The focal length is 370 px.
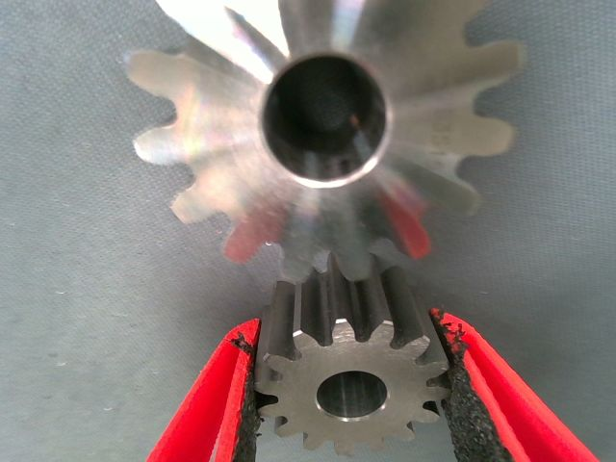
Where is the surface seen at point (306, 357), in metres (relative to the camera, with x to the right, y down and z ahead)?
(-0.001, 0.025, 0.071)

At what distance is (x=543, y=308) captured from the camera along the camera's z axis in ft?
0.334

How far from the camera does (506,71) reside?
63 millimetres

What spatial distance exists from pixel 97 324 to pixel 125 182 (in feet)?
0.150

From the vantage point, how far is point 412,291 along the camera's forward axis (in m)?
0.089

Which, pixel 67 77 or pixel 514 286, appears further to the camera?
pixel 514 286

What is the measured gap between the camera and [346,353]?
7.1cm

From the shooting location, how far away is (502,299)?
0.101 metres

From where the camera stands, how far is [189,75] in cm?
6.8

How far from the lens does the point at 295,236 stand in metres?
0.076

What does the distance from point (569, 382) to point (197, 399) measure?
0.375 feet

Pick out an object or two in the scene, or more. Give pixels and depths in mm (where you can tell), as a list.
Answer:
- smaller gear [351,386]: 85 mm
- larger gear [322,144]

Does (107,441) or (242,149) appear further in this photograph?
(107,441)

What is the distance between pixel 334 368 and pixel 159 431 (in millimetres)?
85

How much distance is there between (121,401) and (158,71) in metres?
0.102

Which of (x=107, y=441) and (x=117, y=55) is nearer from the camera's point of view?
(x=117, y=55)

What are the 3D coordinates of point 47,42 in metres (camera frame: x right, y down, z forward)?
(-0.049, -0.034, 0.067)

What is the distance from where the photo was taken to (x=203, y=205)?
7.7 centimetres
